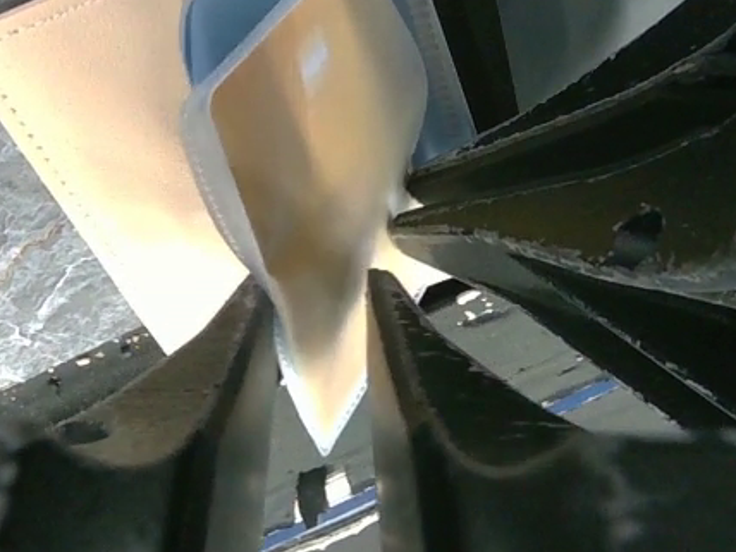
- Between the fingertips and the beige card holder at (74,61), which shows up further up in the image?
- the beige card holder at (74,61)
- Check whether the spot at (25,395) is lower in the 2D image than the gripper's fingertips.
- yes
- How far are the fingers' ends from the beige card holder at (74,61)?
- 0.064 meters
